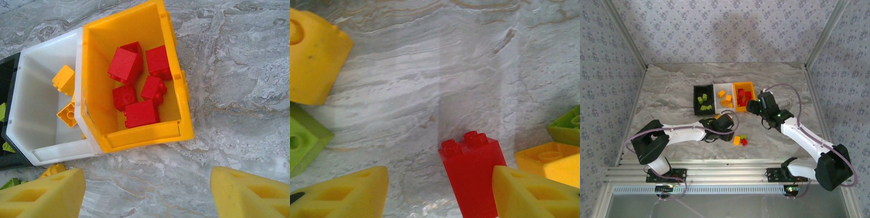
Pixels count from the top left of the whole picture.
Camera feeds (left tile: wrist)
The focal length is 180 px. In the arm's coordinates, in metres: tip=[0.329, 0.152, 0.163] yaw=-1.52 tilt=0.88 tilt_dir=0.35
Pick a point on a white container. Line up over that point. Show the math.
White container: pixel (40, 150)
Spot straight below the gripper: (187, 178)
Offset right in the picture ≈ -0.196 m
Offset up in the picture ≈ 0.040 m
Picture right, in the arm's axes = (cos(yaw), sin(yaw)) = (cos(-1.52), sin(-1.52)) = (0.051, -0.999)
Picture up, in the arm's axes = (-sin(yaw), cos(yaw)) = (0.999, 0.051)
Move = offset right × picture right + offset up × picture up = -0.196 × (0.051, -0.999) + 0.040 × (0.999, 0.051) = (0.030, 0.198) m
Target = tip + move = (0.329, 0.152) + (0.030, 0.198) = (0.359, 0.350) m
Distance to move = √(0.030² + 0.198²) = 0.200 m
Lined up before the move (within 0.02 m)? 0.200 ≥ 0.02, so no
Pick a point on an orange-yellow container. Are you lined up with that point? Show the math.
Orange-yellow container: pixel (136, 136)
Spot straight below the gripper: (187, 178)
Offset right in the picture ≈ -0.051 m
Offset up in the picture ≈ 0.048 m
Picture right, in the arm's axes = (cos(yaw), sin(yaw)) = (cos(-1.52), sin(-1.52)) = (0.051, -0.999)
Picture up, in the arm's axes = (-sin(yaw), cos(yaw)) = (0.999, 0.051)
Move = offset right × picture right + offset up × picture up = -0.051 × (0.051, -0.999) + 0.048 × (0.999, 0.051) = (0.045, 0.053) m
Target = tip + move = (0.329, 0.152) + (0.045, 0.053) = (0.374, 0.205) m
Distance to move = √(0.045² + 0.053²) = 0.070 m
Lined up (within 0.02 m)? 0.070 ≥ 0.02, so no
